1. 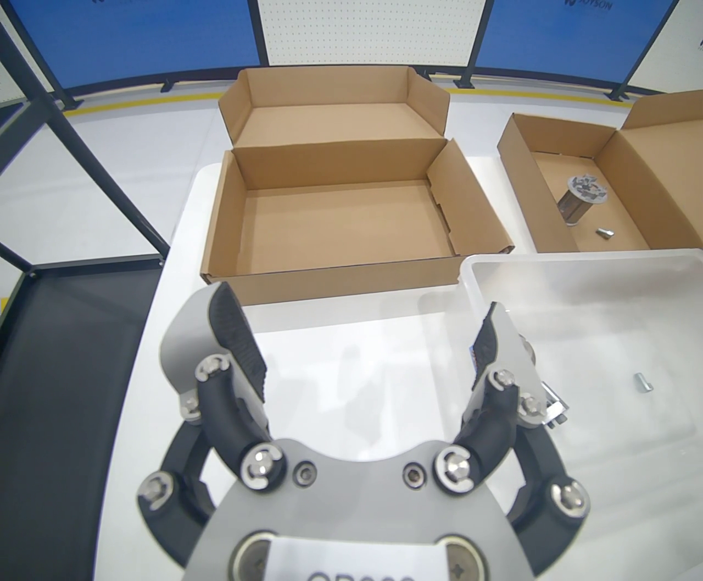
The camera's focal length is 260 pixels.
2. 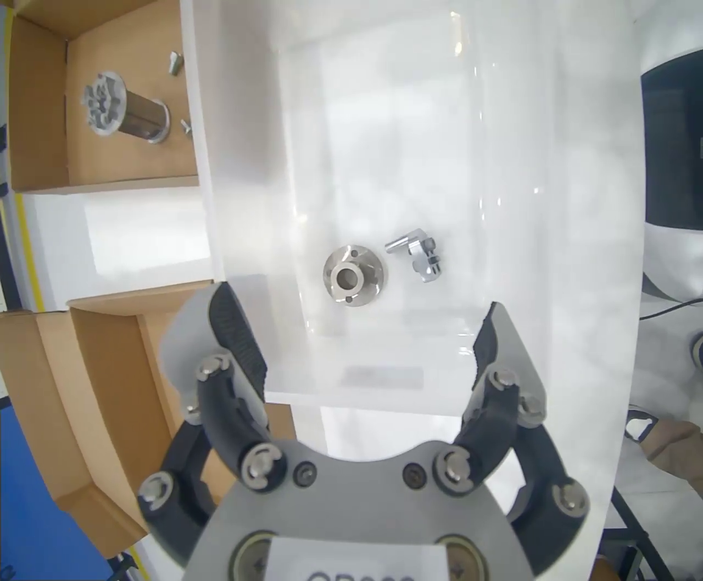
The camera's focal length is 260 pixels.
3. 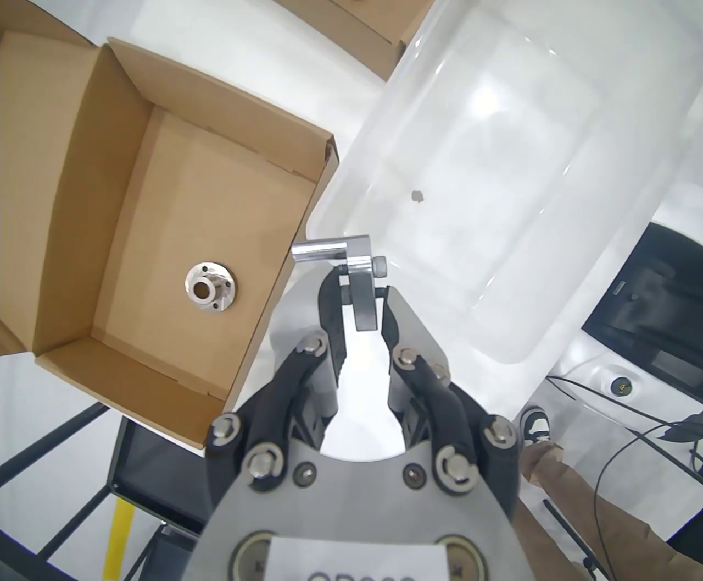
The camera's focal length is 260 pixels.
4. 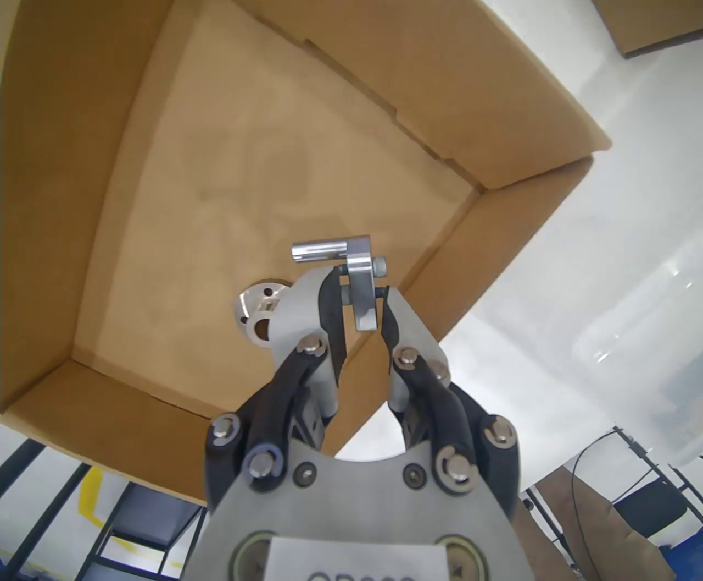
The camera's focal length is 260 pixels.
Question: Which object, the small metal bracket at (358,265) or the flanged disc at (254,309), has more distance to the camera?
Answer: The flanged disc

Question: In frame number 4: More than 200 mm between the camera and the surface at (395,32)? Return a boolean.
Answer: False

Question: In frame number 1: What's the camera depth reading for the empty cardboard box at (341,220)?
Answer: 379 mm

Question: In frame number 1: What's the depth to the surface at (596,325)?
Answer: 312 mm

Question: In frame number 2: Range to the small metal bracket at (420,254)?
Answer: 209 mm

